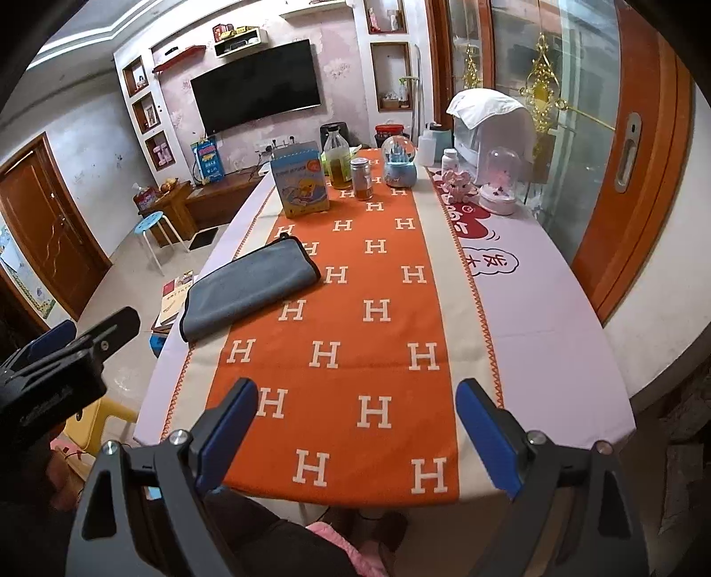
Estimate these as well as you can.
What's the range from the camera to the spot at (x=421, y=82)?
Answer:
148.9 cm from the camera.
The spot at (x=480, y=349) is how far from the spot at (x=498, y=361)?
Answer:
Approximately 3.4 cm.
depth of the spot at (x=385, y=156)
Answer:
70.0 cm, roughly.
